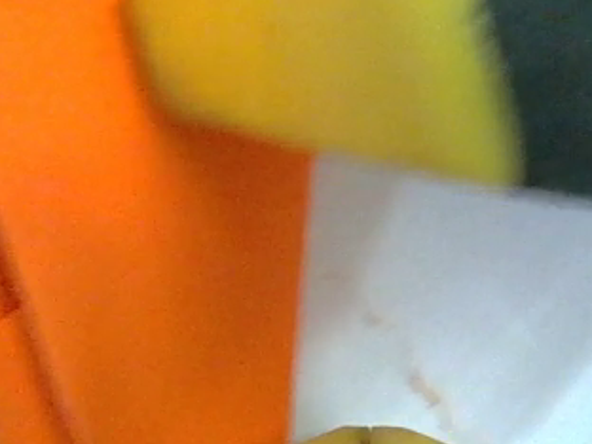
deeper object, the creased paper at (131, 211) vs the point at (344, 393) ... the point at (344, 393)
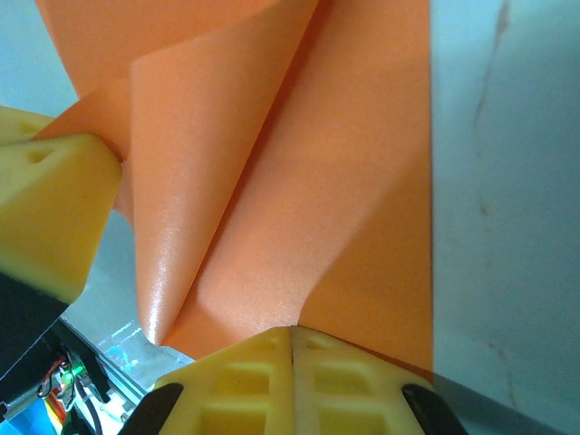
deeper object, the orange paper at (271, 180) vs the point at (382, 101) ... the orange paper at (271, 180)
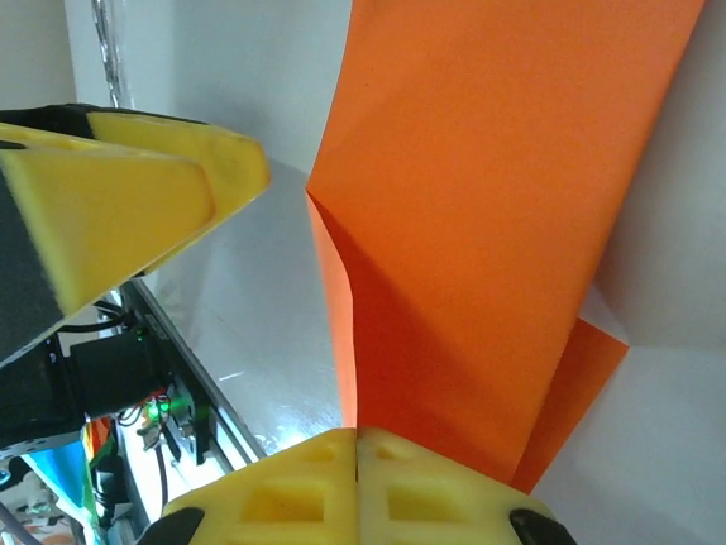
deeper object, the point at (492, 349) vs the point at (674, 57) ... the point at (492, 349)
